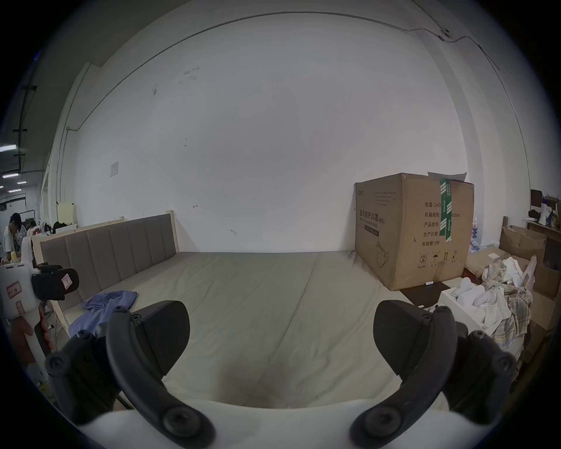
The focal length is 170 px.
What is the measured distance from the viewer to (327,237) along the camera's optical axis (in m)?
1.183

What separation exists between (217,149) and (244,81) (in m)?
0.661

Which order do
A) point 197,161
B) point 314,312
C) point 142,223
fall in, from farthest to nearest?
point 197,161 → point 142,223 → point 314,312

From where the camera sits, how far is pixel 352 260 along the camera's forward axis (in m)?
0.964

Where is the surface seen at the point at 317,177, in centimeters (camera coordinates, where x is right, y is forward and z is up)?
(26.1, 112.5, 33.5)

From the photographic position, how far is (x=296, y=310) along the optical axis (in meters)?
0.544

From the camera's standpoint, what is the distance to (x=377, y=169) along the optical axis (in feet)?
3.472

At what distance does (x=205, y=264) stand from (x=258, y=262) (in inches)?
14.05

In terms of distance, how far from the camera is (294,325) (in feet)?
1.518

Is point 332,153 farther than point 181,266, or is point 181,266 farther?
point 332,153

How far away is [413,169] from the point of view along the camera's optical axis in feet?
3.323

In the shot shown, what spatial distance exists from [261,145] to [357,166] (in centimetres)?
71.3

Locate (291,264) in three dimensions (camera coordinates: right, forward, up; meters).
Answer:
(0.065, 0.978, -0.238)

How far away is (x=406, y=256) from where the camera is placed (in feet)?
1.803

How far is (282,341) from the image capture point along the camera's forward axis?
15.64 inches

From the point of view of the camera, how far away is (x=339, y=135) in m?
1.052

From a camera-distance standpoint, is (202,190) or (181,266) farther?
(202,190)

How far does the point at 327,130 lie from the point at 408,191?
0.795 meters

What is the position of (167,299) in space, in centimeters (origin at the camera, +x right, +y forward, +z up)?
(-50.0, 57.6, -33.1)

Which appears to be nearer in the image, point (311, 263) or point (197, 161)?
point (311, 263)

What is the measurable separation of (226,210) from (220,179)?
0.245m

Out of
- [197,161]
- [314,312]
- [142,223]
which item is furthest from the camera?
[197,161]

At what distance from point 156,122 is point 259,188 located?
1.339m
